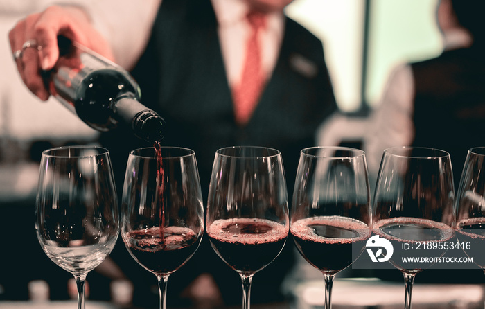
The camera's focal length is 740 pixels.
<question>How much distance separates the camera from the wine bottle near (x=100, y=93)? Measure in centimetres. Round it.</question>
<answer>81 cm.</answer>
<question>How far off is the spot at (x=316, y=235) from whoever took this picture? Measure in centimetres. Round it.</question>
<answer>73 cm.</answer>
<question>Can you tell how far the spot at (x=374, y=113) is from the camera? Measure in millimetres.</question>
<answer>987 mm.</answer>
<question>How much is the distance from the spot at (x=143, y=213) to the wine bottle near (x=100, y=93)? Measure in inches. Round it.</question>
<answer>7 in.</answer>
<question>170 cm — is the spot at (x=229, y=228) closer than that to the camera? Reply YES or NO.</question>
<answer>YES.</answer>
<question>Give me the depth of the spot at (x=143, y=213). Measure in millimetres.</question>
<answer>717 mm.</answer>
